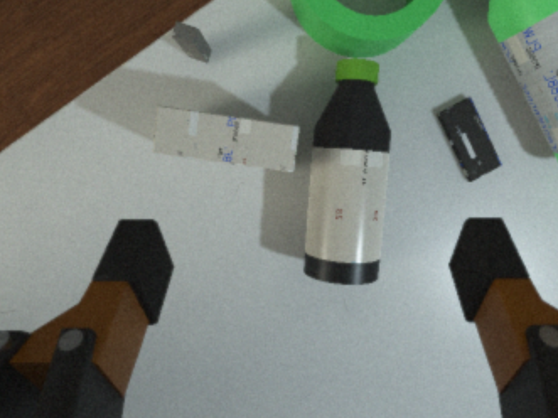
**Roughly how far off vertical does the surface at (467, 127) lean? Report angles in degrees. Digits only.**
90

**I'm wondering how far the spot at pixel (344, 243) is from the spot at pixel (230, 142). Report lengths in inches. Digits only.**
3.8

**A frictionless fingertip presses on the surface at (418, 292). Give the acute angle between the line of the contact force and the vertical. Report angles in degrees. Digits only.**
0

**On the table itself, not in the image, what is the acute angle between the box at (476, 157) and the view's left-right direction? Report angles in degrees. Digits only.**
62

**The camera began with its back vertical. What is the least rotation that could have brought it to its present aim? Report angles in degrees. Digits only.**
83

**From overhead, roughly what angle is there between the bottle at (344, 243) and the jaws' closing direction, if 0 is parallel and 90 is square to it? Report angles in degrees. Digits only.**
85

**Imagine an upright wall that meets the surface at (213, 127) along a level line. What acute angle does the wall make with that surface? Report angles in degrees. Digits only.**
90

